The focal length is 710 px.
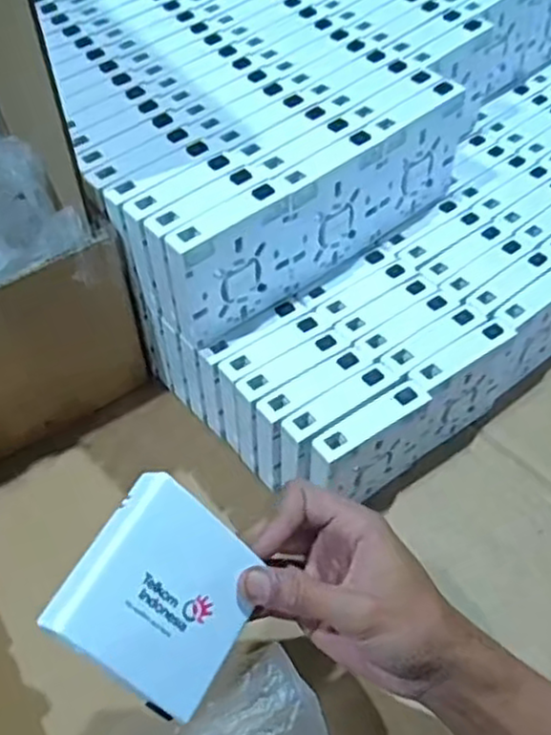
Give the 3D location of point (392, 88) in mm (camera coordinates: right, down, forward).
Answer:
(83, -197, 537)

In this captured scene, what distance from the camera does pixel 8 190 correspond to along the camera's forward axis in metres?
0.493

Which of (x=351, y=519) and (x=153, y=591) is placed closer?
(x=153, y=591)

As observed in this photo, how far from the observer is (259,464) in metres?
0.505

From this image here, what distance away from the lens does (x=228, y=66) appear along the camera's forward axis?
560mm

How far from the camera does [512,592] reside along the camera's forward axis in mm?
484

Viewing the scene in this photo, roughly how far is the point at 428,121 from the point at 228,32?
0.183 meters

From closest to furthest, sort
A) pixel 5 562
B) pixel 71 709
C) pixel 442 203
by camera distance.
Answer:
pixel 71 709
pixel 5 562
pixel 442 203

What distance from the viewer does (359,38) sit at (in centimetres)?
58.0

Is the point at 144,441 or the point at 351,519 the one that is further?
the point at 144,441

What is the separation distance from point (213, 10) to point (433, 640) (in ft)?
1.708

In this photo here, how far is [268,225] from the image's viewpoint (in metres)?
0.467

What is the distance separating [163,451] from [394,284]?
213 millimetres

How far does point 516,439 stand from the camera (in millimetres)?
547

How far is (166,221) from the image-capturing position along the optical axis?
17.58 inches

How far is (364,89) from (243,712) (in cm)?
43.1

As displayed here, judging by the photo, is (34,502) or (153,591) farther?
(34,502)

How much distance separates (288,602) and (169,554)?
6.4 centimetres

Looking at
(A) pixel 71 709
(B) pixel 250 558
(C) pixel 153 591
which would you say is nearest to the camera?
(C) pixel 153 591

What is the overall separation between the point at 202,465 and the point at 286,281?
0.148 meters

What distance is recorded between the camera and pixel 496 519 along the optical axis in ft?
1.631

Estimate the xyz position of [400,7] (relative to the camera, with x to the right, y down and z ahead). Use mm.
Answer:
(100, -286, 611)

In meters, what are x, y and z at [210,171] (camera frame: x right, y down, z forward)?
(-0.043, -0.125, 0.475)
